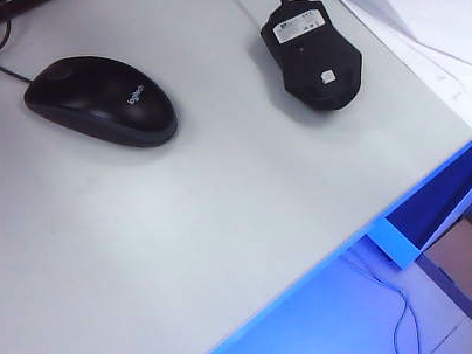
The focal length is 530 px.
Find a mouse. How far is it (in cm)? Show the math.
Pixel: (102, 98)
Edge pixels: (38, 76), (176, 122)
Size in pixels = √((176 − 38)² + (122 − 76)²) = 145 px
Physical size ≈ 10.6 cm
Depth = focal length × physical size ÷ size in pixels = 530 × 10.6 ÷ 145 = 38.7 cm
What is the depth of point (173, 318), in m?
0.344
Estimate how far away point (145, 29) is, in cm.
47.8
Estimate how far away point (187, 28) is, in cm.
49.1
